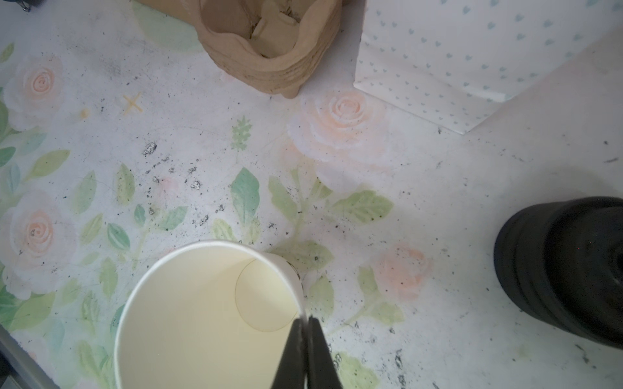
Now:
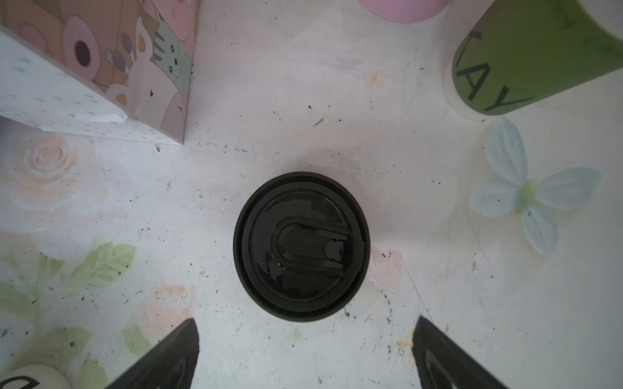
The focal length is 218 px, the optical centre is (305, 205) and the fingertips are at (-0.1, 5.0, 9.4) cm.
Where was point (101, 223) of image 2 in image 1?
[371, 173]
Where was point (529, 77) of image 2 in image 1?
out of view
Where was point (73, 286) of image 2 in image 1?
[333, 213]
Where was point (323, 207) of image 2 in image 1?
out of view
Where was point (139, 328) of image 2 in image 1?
[373, 271]
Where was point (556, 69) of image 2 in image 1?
out of view
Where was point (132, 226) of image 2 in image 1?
[396, 186]
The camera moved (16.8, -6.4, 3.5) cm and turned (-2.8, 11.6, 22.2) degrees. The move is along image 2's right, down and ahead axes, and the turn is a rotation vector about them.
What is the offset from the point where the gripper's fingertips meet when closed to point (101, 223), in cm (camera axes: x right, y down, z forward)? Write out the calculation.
Same point in image 1: (371, 173)
Lens distortion: small
With the camera's turn undone = (371, 173) rotated by (2.8, -11.6, -22.2) degrees = (308, 150)
Disparity in x = 308 - 101 = 207 px
Pixels from centre = 308 - 305 = 3 px
Depth = (focal length × move right - pixels from centre × move ahead) / disparity = (218 × 16.8 - 3 × 3.5) / 207 = (3662.4 - 10.5) / 207 = 3651.9 / 207 = 17.6 cm
Right of the camera ≈ -16.5 cm
Down from the camera ≈ 1.3 cm
From the fingertips = (right, down, depth) - fingertips = (-16.5, 1.3, 17.6) - (-0.1, 5.0, 9.4) = (-16.4, -3.7, 8.2) cm
Would closing now pinch that exact spot? no
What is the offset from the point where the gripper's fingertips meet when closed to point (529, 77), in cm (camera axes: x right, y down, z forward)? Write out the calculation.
Same point in image 1: out of view, so can't triangulate
Depth ≈ 13.0 cm
Right of the camera ≈ 13.3 cm
Down from the camera ≈ -7.2 cm
From the fingertips = (right, down, depth) - fingertips = (13.3, -7.2, 13.0) - (-0.1, 5.0, 9.4) = (13.4, -12.2, 3.6) cm
Would closing now pinch that exact spot? no
